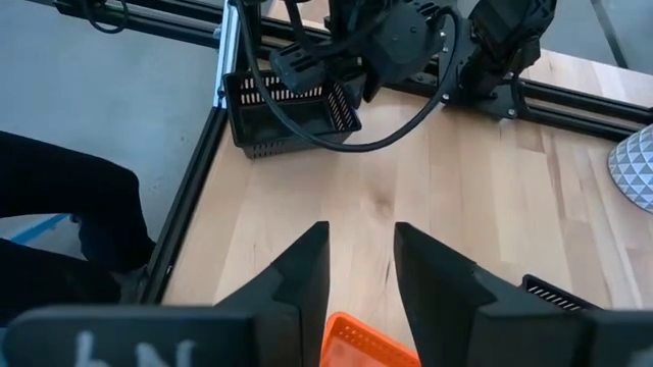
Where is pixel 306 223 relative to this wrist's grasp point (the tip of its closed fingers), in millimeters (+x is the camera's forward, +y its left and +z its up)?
(287, 30, -28)

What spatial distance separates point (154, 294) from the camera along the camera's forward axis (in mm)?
331

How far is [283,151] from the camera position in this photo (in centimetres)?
42.5

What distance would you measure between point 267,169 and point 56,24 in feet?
5.547

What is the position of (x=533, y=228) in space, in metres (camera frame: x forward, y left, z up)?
(0.442, -0.284, -0.060)

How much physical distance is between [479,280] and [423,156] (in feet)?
1.392

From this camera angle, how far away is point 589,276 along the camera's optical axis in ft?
1.381

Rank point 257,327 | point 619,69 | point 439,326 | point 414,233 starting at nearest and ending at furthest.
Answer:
1. point 257,327
2. point 439,326
3. point 414,233
4. point 619,69

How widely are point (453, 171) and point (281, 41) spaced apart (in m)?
0.332

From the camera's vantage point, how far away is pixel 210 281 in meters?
0.350

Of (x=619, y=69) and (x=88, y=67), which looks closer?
(x=619, y=69)

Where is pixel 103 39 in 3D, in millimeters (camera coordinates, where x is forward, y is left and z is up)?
(1470, 986, 655)

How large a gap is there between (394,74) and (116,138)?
50.48 inches

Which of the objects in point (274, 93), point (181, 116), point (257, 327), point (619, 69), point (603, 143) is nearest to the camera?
point (257, 327)

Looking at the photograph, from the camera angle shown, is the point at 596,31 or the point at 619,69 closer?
the point at 619,69

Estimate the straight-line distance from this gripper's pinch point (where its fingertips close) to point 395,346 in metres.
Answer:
0.224

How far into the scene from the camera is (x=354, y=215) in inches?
16.16

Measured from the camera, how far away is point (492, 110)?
1.647ft

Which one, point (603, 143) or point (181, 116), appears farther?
point (181, 116)

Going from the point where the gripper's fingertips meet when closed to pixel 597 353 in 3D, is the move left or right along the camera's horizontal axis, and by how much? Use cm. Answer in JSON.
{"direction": "right", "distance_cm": 1.9}

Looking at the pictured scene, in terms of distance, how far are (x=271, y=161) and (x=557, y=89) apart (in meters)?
0.497

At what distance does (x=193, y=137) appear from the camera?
129.9 cm

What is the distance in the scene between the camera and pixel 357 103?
37.6 cm

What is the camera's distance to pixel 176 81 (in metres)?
1.415

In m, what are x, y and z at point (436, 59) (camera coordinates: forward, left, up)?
(0.541, -0.187, 0.206)

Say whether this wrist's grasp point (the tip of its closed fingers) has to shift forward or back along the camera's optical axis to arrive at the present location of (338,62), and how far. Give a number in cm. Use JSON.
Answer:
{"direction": "forward", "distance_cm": 19.5}

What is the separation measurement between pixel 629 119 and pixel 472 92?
294 mm
